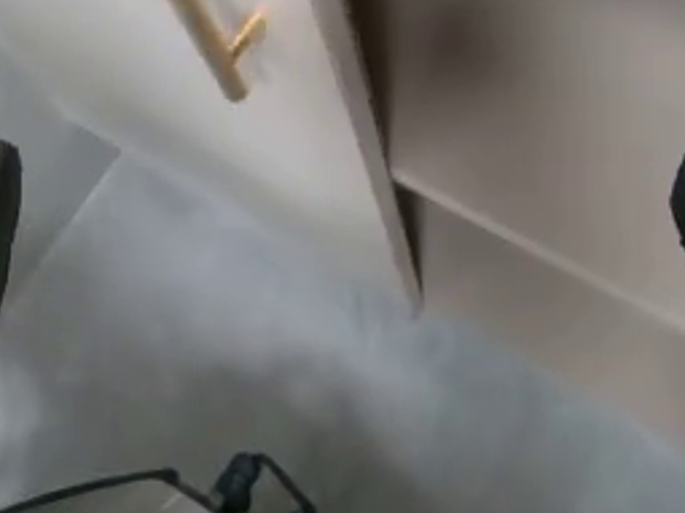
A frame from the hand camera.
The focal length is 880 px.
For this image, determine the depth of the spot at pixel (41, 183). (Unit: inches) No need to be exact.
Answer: 38 inches
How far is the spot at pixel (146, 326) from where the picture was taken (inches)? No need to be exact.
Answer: 39 inches
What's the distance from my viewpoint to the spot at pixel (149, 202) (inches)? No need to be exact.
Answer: 40 inches
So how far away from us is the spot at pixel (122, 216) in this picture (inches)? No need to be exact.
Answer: 40 inches
